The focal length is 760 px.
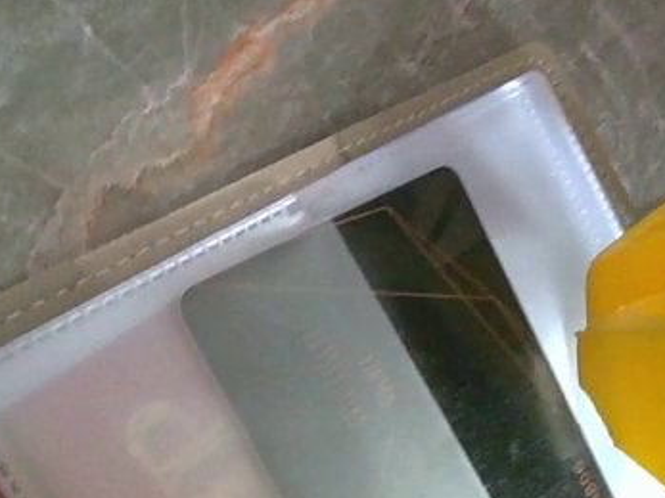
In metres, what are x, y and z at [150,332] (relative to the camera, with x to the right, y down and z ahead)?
(-0.024, 0.011, 0.104)

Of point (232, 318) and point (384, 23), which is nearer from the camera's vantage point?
point (232, 318)

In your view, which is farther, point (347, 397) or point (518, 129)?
point (518, 129)

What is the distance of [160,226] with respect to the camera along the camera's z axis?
0.108 meters

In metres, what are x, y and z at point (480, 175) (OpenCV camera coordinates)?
(0.027, -0.014, 0.138)

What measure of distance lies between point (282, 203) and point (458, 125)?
0.133 feet

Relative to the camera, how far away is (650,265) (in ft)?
0.366

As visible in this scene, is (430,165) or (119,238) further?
(430,165)

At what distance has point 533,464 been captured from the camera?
125 millimetres

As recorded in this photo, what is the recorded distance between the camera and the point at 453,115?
0.139m

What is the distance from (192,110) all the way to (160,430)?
0.151 ft

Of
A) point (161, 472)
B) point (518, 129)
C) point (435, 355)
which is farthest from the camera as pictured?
point (518, 129)

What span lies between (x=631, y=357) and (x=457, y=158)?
0.057 meters

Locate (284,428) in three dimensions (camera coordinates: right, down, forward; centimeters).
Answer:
(-0.7, 2.6, 10.9)

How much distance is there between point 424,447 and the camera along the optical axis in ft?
0.386

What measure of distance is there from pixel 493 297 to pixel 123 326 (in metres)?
0.063

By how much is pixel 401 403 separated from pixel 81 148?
59 millimetres

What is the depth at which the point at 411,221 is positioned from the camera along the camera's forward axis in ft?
0.421

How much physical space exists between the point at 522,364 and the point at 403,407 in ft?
0.085

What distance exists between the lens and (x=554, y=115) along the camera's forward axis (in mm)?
151

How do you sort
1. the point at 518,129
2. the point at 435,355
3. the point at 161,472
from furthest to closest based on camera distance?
the point at 518,129, the point at 435,355, the point at 161,472

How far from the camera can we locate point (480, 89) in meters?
0.144

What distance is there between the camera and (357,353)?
117mm
